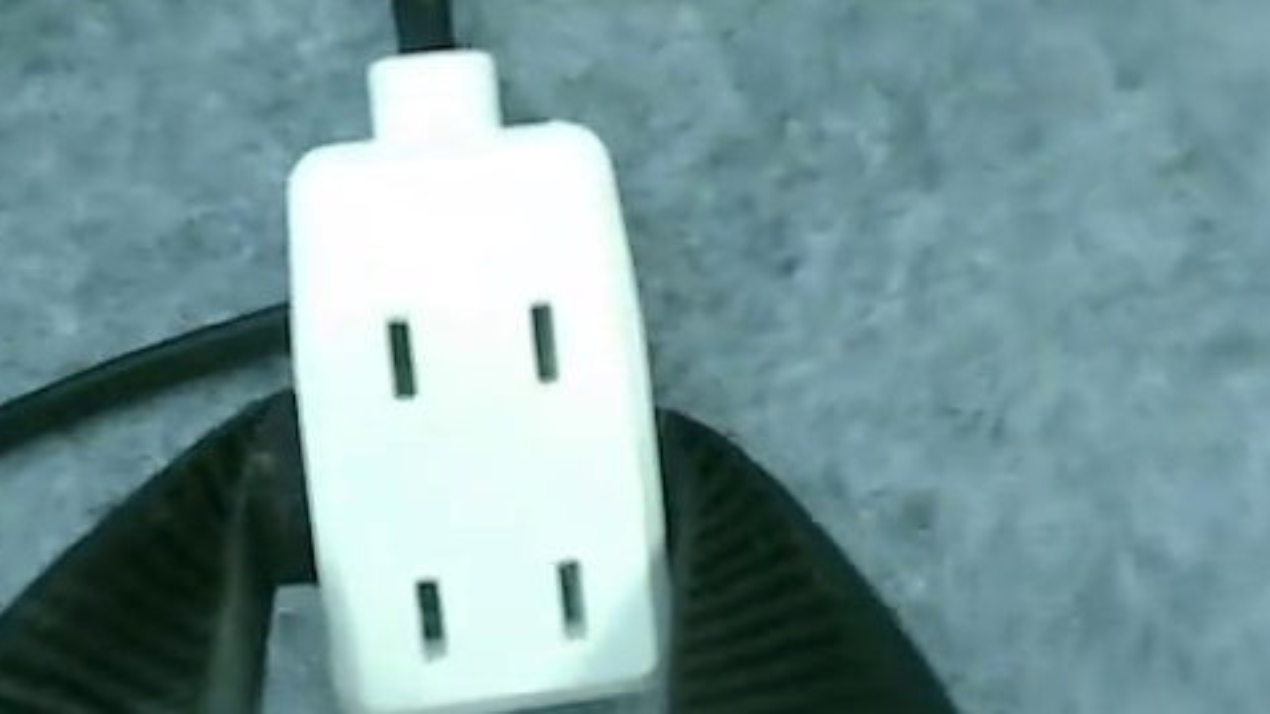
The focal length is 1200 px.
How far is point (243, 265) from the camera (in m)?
0.151
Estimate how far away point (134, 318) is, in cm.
15.5
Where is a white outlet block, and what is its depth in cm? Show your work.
Pixel: (464, 278)
Edges: (296, 403), (647, 361)
Size in the image = √((647 − 296)² + (403 − 361)²) = 354 px
Real size ≈ 3.3 cm
Distance from the camera = focal length × real size / size in the image = 1200 × 3.3 / 354 = 11.2 cm
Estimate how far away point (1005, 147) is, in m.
0.132
